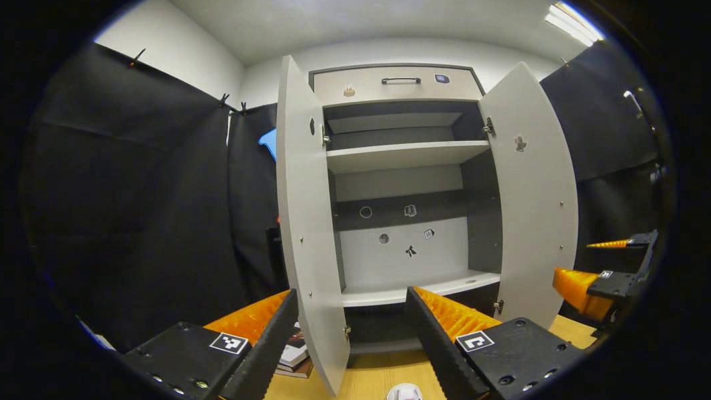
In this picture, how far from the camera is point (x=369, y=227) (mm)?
707
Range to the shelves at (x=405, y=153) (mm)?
571
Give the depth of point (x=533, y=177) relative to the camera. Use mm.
335
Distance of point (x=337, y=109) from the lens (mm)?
589
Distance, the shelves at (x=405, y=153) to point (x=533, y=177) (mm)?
347
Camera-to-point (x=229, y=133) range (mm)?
990
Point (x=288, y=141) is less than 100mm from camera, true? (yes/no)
no
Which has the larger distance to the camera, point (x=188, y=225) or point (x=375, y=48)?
point (x=375, y=48)
